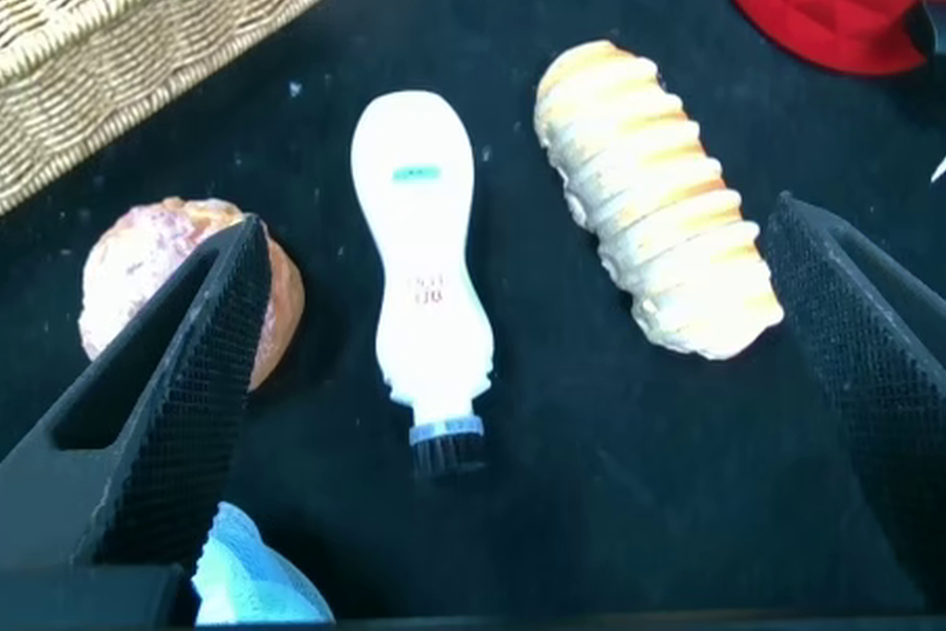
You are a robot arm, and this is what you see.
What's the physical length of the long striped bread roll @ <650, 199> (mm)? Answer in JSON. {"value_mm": 145}
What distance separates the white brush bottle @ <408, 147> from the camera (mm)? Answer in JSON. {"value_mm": 263}
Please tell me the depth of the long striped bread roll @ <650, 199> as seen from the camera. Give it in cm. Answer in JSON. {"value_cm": 26.7}
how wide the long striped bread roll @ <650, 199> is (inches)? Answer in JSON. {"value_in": 2.3}
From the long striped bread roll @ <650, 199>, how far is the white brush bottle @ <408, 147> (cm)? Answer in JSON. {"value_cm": 9.8}
